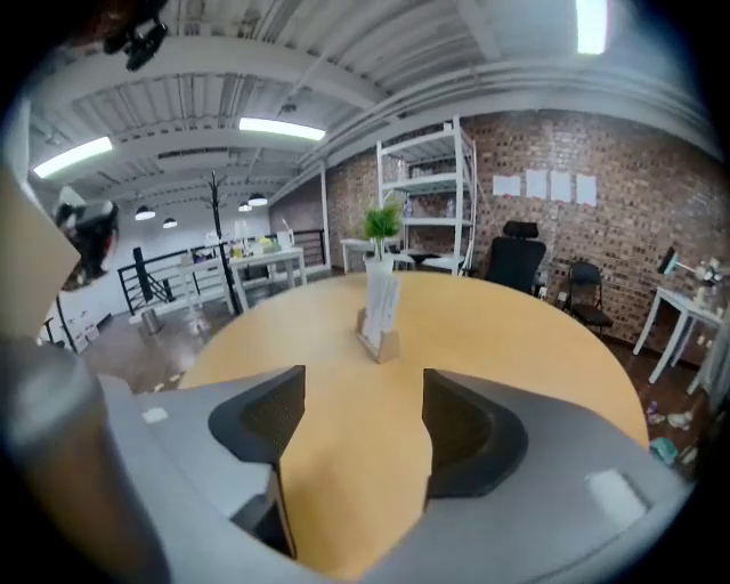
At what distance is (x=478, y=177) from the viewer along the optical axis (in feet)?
5.515

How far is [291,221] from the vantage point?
5.588 m

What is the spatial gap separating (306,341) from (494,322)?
483 mm

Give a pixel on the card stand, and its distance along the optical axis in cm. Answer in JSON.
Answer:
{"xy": [379, 307], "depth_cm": 34.1}

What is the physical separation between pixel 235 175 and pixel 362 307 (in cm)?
556.3

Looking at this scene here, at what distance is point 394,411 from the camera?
216 mm

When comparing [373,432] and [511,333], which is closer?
[373,432]

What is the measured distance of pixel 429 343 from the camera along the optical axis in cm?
34.6

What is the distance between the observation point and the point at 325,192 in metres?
3.876

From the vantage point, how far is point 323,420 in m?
0.203

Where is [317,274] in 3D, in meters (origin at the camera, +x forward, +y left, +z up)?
(3.940, 1.081, 0.275)

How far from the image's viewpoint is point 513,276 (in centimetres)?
131.2

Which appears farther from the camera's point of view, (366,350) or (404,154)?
(404,154)

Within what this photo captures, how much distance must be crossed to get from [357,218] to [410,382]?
11.427 ft

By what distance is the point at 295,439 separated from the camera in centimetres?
17.3

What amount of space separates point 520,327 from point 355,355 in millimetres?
433

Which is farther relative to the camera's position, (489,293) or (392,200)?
(392,200)

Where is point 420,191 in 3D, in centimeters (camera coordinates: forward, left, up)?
(223.1, -81.4, 137.0)
